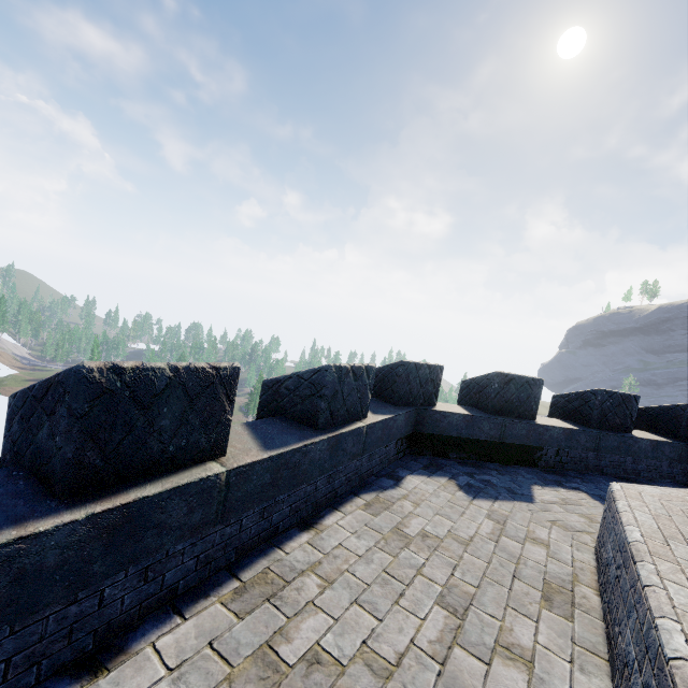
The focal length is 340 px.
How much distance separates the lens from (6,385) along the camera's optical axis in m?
79.2

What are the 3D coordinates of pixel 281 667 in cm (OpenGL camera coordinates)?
(-46, -236, -252)

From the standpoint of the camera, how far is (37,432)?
249cm

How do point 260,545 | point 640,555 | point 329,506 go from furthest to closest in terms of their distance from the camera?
1. point 329,506
2. point 260,545
3. point 640,555

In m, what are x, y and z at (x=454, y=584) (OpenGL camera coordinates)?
(1.19, -2.59, -3.71)

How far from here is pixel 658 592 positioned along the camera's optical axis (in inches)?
97.7

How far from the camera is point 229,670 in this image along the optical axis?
2.42m

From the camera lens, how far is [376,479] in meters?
5.92

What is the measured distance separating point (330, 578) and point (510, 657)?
5.48 ft

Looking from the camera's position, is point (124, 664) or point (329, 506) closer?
point (124, 664)

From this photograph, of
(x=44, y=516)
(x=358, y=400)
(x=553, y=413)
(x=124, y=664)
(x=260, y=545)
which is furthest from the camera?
(x=553, y=413)

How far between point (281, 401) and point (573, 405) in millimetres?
8429

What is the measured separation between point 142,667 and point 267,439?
80.8 inches

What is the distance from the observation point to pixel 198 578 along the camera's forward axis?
10.1ft

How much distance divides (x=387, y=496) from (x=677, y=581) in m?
3.37

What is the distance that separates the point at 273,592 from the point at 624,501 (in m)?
4.17

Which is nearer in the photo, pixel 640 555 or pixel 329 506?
pixel 640 555

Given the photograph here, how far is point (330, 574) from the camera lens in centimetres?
352

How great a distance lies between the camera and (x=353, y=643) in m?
2.78

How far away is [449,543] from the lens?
4453 millimetres

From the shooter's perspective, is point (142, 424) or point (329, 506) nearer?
point (142, 424)

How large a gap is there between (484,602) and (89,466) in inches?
150

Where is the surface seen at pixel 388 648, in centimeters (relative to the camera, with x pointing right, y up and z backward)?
(36, -248, -280)
